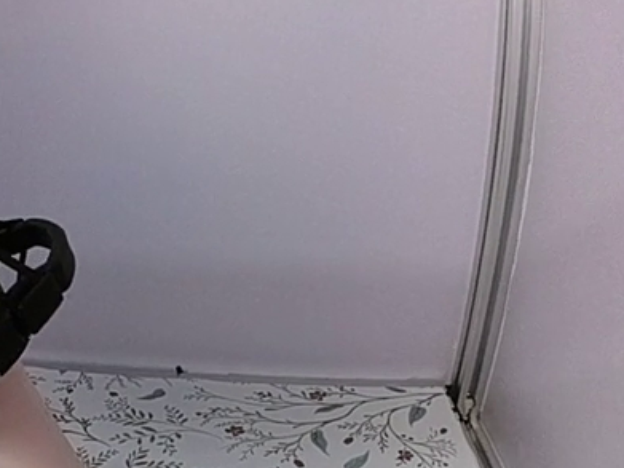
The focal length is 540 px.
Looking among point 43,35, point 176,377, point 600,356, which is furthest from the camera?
point 176,377

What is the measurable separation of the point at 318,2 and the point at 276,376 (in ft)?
1.190

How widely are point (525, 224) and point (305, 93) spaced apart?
0.757 feet

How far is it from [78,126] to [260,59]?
6.94 inches

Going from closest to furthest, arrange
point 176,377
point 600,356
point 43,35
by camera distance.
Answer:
point 600,356, point 43,35, point 176,377

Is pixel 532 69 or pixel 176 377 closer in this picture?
pixel 532 69

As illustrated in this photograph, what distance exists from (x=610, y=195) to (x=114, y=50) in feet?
1.368

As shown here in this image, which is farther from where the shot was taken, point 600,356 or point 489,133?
point 489,133

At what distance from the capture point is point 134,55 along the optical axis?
0.449m

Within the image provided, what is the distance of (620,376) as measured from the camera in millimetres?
308

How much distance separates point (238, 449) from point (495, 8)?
446 mm

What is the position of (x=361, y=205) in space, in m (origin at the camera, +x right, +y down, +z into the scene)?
(0.045, -0.026, 0.499)

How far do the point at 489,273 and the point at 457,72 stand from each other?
0.191m

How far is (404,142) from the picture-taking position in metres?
0.486

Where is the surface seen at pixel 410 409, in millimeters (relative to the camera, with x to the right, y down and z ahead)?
(93, 159, 478)

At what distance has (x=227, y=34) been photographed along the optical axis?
1.477 ft

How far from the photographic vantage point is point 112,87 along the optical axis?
0.454m

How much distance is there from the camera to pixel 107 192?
0.480m

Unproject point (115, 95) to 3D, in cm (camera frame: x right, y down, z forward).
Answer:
(-17.3, -12.8, 45.7)

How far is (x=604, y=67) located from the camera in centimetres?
34.2

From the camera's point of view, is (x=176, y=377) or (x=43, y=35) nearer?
(x=43, y=35)

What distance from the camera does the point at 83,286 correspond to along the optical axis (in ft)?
1.650

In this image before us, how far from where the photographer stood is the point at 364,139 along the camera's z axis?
48.3 centimetres
